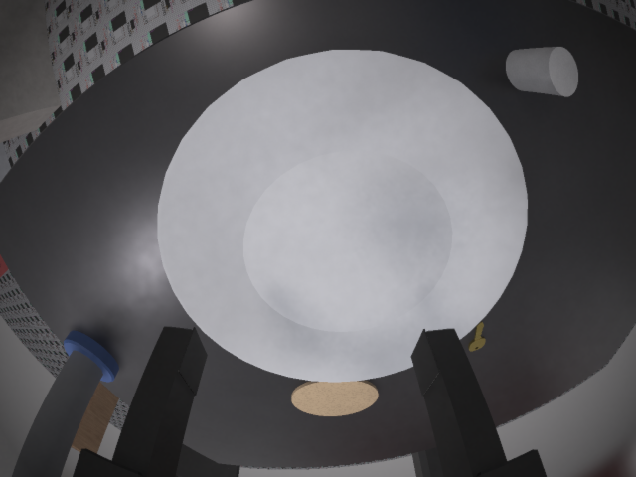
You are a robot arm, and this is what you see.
What's the depth to the plate at (341,214)?
a: 9 centimeters
b: 5 centimeters
c: 16 centimeters
d: 3 centimeters
c: 16 centimeters
What's the depth to the cylinder at (543,71)?
a: 17 centimeters
b: 33 centimeters
c: 9 centimeters
c: 9 centimeters
What's the depth to the point at (36,209)?
a: 15 centimeters
b: 11 centimeters
c: 22 centimeters
a: 15 centimeters
What's the depth to the point at (190,219)?
a: 5 centimeters
b: 15 centimeters
c: 9 centimeters
d: 26 centimeters
b: 15 centimeters
What's the depth to the key at (478,338)?
a: 23 centimeters
b: 13 centimeters
a: 23 centimeters
